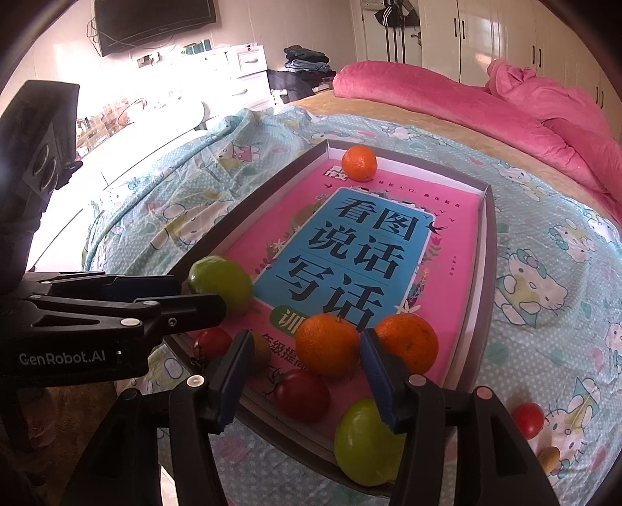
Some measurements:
Query: Of the green apple seen at <367, 444> and the large green fruit seen at <222, 284>, which is a longer way from the camera?
Result: the large green fruit
Query: Could you work out the distance between the large green fruit seen at <222, 284> and the green apple seen at <367, 444>? No need to be exact. Don't use digits.
Result: thirteen centimetres
Query: farther from camera: the surface at <236, 124> or the surface at <178, 138>?
Result: the surface at <178, 138>
Query: How much distance separates the camera from the surface at <372, 369>? No need to be exact. Don't use digits.
Result: nine centimetres
Query: Which has the lower depth value, the surface at <383, 173> or the surface at <430, 277>?
Result: the surface at <430, 277>
Query: Estimate how far from the lens the surface at <230, 297> is. No need to be exact. Don't use digits.
Result: sixteen centimetres
Query: So how far away from us is the surface at <215, 404> in this picture? No need to be exact. Don't use digits.
Result: seven centimetres
